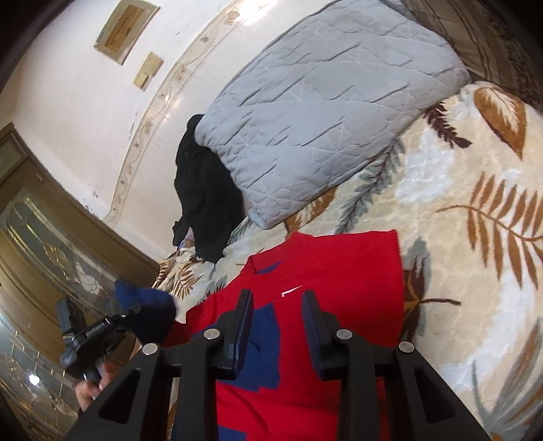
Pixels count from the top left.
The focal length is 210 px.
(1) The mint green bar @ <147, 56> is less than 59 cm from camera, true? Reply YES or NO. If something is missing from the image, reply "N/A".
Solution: N/A
